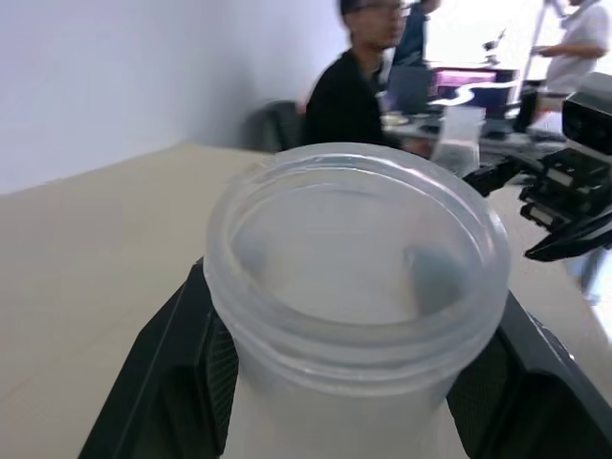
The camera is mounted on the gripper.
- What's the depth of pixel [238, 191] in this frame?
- approx. 7.3 centimeters
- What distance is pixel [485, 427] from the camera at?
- approx. 6.6 centimeters
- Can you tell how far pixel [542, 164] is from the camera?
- approx. 26.0 centimeters
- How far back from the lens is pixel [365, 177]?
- approx. 7.8 centimeters
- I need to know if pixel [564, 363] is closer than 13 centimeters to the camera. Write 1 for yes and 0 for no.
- 1
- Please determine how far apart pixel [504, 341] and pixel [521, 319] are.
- approx. 0.6 centimeters
